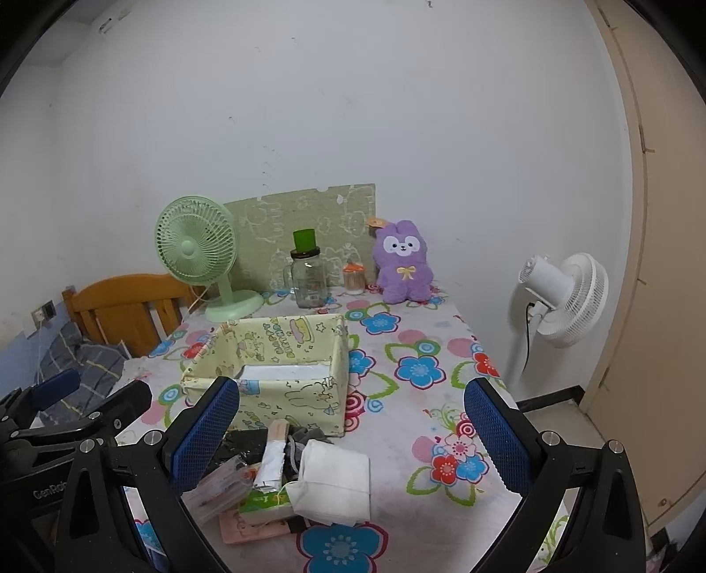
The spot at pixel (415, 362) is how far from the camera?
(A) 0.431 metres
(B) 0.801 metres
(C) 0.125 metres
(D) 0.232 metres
(A)
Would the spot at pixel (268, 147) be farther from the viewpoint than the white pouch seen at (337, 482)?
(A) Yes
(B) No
(A)
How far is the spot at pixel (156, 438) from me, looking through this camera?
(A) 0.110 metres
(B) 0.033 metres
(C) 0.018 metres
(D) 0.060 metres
(D)
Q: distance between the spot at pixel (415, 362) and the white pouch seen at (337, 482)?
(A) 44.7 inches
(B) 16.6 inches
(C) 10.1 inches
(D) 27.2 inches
(C)
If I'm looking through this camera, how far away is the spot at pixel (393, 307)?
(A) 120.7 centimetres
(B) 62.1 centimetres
(B)
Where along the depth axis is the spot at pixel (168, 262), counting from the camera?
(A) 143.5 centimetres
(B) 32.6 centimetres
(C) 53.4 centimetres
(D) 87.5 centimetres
(C)
